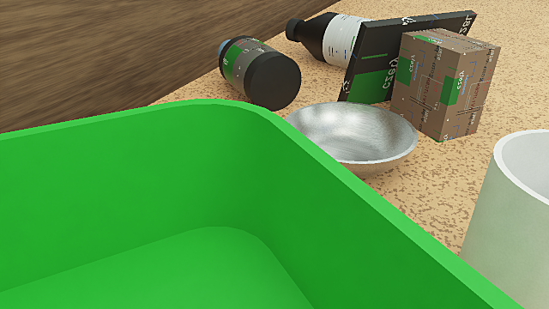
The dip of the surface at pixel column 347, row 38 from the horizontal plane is 65°.
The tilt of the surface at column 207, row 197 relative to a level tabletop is 90°.
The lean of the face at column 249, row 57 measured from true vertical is 52°.
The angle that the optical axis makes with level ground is 31°.
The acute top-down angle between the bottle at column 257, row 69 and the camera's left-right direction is 62°.
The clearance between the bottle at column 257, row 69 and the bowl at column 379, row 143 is 2 in.
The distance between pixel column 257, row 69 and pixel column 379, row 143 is 5 in.
